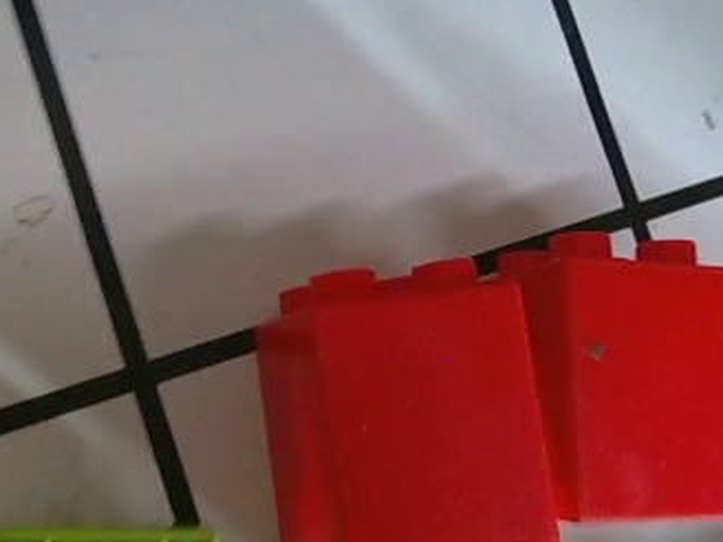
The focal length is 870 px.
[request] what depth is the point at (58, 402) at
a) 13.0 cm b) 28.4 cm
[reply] a)
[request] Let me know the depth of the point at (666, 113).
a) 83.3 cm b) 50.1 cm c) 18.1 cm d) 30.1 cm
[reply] c)
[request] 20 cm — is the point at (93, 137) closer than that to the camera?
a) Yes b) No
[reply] a)
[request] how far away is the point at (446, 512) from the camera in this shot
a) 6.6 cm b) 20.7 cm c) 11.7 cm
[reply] c)
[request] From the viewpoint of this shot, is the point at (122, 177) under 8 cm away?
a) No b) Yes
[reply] a)
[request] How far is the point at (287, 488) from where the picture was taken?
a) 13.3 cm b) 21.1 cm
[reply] a)
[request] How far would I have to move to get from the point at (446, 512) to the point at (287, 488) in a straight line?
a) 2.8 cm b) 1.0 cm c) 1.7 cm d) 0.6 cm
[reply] a)
